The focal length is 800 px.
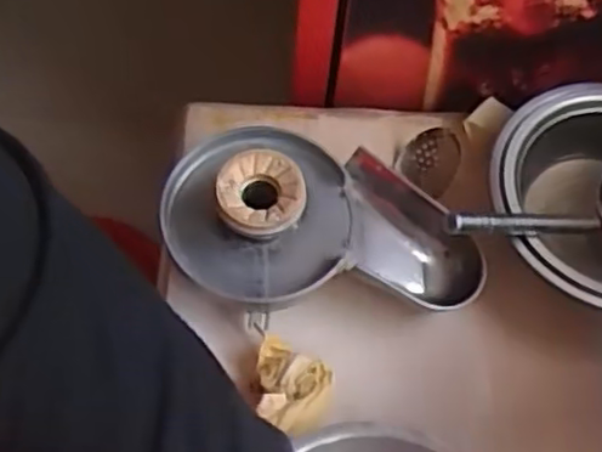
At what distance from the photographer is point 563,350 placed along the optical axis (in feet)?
3.481

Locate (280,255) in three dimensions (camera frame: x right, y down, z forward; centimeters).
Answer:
(-2.5, 3.7, 100.3)

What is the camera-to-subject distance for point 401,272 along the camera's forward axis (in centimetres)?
106.1

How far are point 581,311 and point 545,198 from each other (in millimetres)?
157

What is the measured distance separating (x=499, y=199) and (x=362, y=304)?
221 mm

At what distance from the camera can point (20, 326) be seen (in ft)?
0.838

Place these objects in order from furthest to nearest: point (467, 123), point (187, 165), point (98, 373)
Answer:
point (467, 123) → point (187, 165) → point (98, 373)

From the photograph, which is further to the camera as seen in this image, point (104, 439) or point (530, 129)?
point (530, 129)

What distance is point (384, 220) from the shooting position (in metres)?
1.083

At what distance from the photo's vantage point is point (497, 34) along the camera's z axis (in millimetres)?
1066

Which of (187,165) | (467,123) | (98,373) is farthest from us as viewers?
(467,123)

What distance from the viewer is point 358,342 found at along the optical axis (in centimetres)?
101.9

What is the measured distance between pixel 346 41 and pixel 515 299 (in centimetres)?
42.0

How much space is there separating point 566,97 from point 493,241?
0.213m

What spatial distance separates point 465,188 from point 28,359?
922 millimetres

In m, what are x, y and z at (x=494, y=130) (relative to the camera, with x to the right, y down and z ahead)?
(0.264, -0.130, 1.102)

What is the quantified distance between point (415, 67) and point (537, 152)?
0.674ft

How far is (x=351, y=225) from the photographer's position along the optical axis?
39.80 inches

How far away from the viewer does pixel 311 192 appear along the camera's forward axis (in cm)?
103.7

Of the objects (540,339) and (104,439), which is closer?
(104,439)

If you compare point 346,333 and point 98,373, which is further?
point 346,333

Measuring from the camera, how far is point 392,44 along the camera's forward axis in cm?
110.7

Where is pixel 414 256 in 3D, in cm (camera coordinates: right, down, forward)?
(14.8, 4.1, 105.1)
